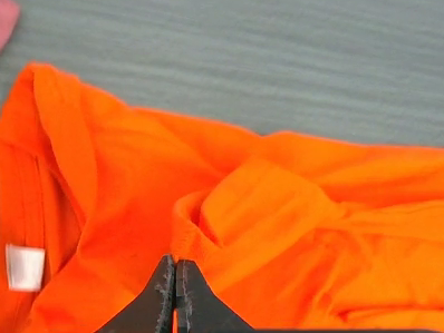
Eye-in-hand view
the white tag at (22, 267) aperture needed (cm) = 2.1
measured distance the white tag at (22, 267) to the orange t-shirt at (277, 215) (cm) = 17.1
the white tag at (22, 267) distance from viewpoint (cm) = 27.1
